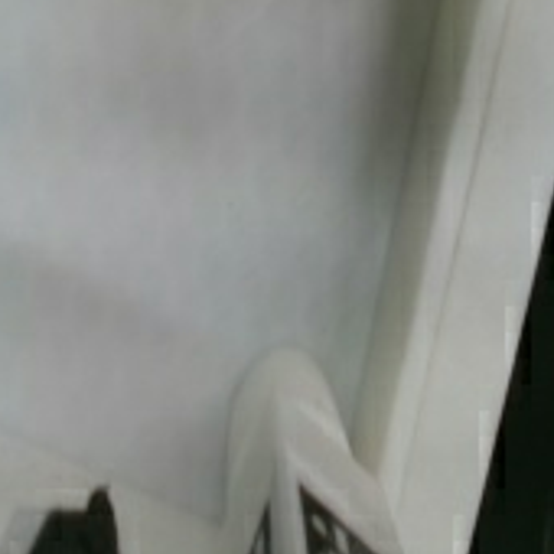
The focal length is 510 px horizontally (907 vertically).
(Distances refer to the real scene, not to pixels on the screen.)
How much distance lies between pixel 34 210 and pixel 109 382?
3.2cm

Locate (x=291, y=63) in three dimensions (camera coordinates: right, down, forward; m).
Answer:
(0.004, -0.033, 0.139)

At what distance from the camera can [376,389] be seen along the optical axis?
0.137 m

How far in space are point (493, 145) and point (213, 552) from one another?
96 millimetres

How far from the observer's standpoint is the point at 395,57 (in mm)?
140

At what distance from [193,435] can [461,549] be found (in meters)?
0.075

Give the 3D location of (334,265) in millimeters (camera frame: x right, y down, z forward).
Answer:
(16, -2, 146)

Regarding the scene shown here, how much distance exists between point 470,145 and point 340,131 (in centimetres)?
3.6

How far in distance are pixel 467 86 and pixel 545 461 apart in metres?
0.082

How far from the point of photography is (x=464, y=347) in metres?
0.124

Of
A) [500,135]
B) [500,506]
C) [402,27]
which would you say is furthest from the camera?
[500,506]

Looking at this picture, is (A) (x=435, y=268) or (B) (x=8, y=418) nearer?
(A) (x=435, y=268)

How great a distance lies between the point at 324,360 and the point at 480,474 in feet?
0.149

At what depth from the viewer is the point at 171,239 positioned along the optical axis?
0.467 ft

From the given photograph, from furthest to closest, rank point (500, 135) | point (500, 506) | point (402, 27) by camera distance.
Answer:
point (500, 506) > point (402, 27) > point (500, 135)

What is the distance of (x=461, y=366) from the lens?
0.125 meters

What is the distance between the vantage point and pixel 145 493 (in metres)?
0.150

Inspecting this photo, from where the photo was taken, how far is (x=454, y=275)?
122mm

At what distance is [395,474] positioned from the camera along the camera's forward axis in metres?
0.128

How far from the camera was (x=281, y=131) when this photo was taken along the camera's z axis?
0.141m

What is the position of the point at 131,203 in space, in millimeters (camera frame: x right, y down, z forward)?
(-39, -11, 140)

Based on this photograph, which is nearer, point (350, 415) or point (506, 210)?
point (506, 210)

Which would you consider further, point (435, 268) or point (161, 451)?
point (161, 451)
